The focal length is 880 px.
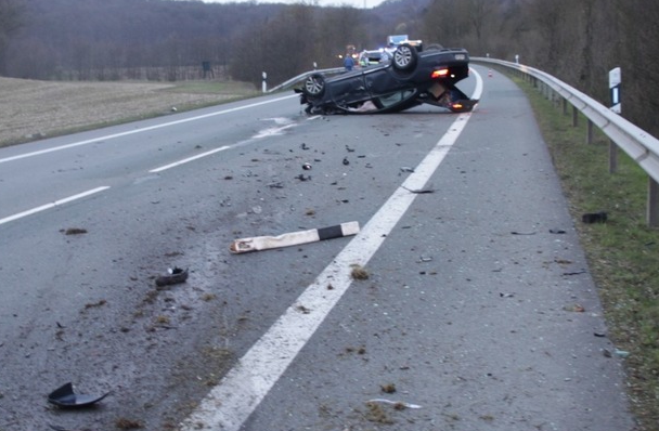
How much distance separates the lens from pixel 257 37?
59.3 m

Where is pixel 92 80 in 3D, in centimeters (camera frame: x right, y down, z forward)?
(-1892, -1078, 7050)

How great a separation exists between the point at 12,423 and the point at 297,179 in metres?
6.74

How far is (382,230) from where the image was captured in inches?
308

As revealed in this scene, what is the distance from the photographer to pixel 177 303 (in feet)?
19.2

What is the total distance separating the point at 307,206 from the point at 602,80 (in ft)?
65.6

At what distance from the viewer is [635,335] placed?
4951 mm

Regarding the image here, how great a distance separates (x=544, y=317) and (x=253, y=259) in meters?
2.55

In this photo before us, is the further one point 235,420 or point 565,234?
point 565,234

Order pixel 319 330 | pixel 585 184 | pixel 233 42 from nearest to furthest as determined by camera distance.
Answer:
pixel 319 330 < pixel 585 184 < pixel 233 42

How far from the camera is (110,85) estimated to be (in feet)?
167

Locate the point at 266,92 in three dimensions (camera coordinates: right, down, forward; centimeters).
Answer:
(-254, -493, 3532)

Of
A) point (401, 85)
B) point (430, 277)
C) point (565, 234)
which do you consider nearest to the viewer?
point (430, 277)

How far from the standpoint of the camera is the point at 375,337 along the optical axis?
5.12 m

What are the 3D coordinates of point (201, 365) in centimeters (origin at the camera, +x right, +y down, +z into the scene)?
(-69, 81, 474)

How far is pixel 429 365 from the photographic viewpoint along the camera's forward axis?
4.67m

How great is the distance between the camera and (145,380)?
15.0 ft

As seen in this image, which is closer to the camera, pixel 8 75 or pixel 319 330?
pixel 319 330

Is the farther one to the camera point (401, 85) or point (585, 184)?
point (401, 85)

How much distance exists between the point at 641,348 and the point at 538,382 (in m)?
0.74

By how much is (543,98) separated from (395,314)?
21208mm

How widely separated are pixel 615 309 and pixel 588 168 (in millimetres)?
5959

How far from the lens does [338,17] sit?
263 ft
